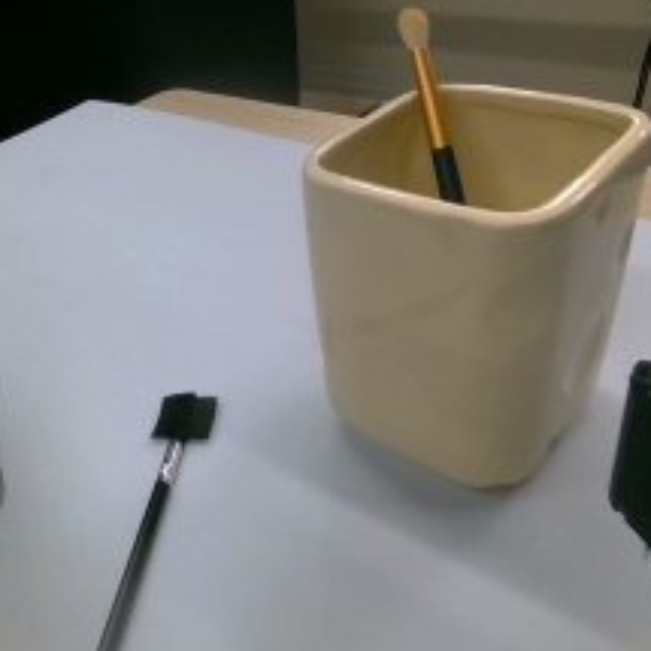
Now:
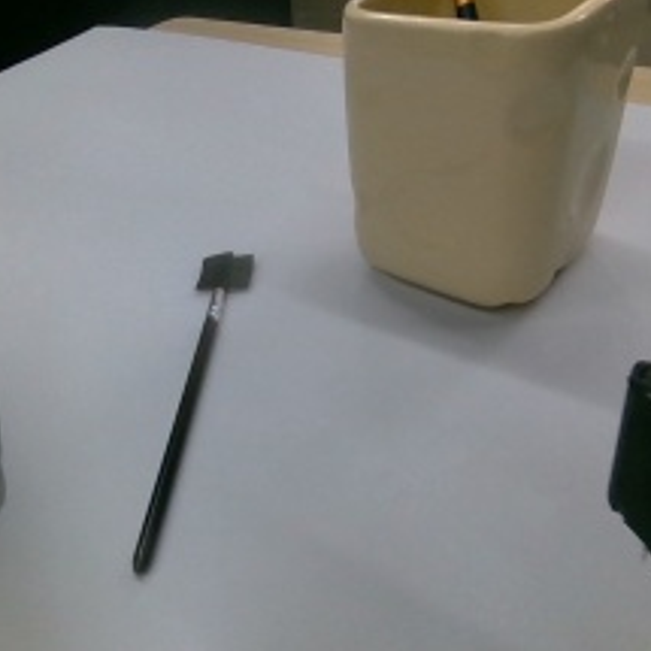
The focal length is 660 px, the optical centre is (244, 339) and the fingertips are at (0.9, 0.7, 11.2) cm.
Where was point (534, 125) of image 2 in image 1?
[515, 316]
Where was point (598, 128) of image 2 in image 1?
[594, 301]
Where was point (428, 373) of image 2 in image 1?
[401, 570]
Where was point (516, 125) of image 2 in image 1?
[496, 314]
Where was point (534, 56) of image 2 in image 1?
[512, 247]
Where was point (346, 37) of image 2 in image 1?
[306, 196]
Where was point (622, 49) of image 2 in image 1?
[617, 223]
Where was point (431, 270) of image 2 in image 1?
[408, 441]
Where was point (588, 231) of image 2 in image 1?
[587, 396]
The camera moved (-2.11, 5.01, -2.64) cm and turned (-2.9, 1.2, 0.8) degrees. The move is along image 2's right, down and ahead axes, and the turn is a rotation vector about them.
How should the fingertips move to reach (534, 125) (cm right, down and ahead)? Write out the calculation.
In image 1: (515, 316)
Lens distortion: small
Without the rotation = (515, 316) rotated by (2.9, -1.2, -0.8) degrees = (499, 279)
Parallax in y = 279 - 125 = 154 px
Pixels from centre = 279 - 339 = -60 px
Depth = (focal length * move down - pixels from centre * move ahead) / parallax = (660 * 5.01 - (-60) * (-2.64)) / 154 = (3306.6 - 158.4) / 154 = 3148.2 / 154 = 20.4 cm
Right of the camera = (x - centre x) * depth / focal length = (534 - 244) * 20.4 / 660 = 9.0 cm
Down from the camera = (y - centre y) * depth / focal length = (125 - 339) * 20.4 / 660 = -6.6 cm
From the fingertips = (right, down, depth) - fingertips = (9.0, -6.6, 20.4) - (0.9, 0.7, 11.2) = (8.1, -7.3, 9.2) cm
Would closing now pinch that exact spot? no
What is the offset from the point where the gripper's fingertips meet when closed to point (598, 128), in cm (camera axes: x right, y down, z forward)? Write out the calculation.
In image 1: (594, 301)
Lens distortion: small
Without the rotation = (594, 301) rotated by (2.9, -1.2, -0.8) degrees = (577, 263)
Parallax in y = 263 - 128 = 135 px
Pixels from centre = 263 - 339 = -76 px
Depth = (focal length * move down - pixels from centre * move ahead) / parallax = (660 * 5.01 - (-76) * (-2.64)) / 135 = (3306.6 - 200.64) / 135 = 3105.96 / 135 = 23.0 cm
Right of the camera ~ 12.5 cm
Down from the camera ~ -7.4 cm
From the fingertips = (right, down, depth) - fingertips = (12.5, -7.4, 23.0) - (0.9, 0.7, 11.2) = (11.6, -8.1, 11.8) cm
Would closing now pinch that exact spot? no
